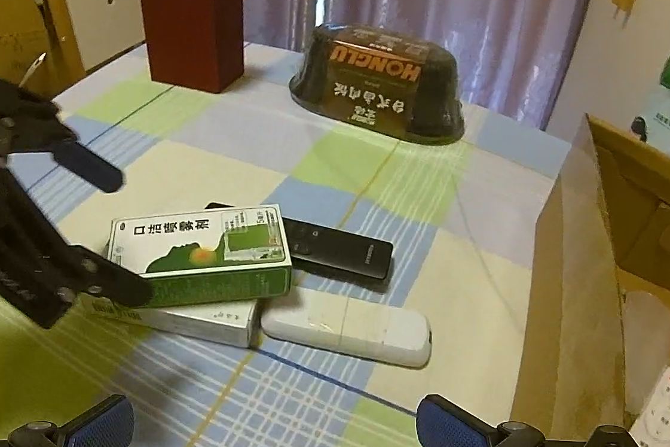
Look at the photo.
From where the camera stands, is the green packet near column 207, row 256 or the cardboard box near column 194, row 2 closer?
green packet
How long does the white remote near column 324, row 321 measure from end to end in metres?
0.111
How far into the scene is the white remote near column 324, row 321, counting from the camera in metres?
0.287
